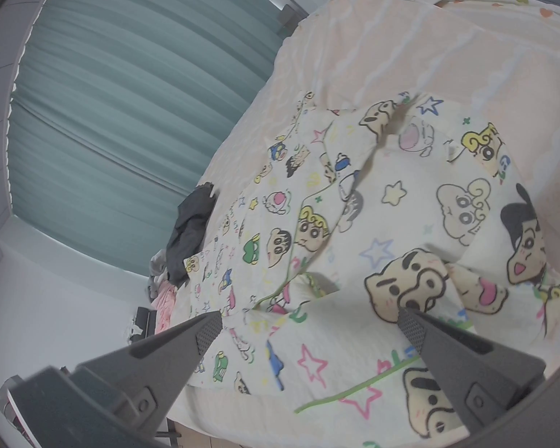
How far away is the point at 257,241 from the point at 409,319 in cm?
23.1

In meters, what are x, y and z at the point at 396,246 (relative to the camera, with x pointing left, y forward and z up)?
(-0.083, 0.119, -0.017)

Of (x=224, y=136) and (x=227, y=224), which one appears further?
(x=224, y=136)

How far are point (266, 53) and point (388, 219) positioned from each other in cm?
163.7

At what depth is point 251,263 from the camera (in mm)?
268

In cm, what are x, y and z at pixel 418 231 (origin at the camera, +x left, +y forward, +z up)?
(-9.5, 10.7, -0.6)

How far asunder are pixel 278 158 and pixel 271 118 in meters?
0.22

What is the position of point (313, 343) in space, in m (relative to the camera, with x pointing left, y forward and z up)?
(-0.019, 0.102, -0.073)

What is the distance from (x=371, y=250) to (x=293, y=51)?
510mm

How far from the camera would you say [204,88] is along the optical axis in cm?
120.4

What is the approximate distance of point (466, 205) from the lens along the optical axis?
8.6cm

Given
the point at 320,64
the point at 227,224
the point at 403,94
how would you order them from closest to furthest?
1. the point at 403,94
2. the point at 320,64
3. the point at 227,224

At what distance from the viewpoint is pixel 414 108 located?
0.13 metres

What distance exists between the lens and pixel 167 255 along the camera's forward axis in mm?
576

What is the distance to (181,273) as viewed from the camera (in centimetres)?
54.0

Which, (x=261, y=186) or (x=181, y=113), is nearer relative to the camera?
(x=261, y=186)

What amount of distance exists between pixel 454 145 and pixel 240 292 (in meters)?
0.29

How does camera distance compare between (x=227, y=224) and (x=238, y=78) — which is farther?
(x=238, y=78)

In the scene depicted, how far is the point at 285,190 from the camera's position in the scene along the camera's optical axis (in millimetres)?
268

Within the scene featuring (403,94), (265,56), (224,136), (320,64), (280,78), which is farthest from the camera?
(224,136)

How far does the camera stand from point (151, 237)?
6.443ft

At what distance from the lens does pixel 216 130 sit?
144.3 centimetres

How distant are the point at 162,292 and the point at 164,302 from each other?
0.05m
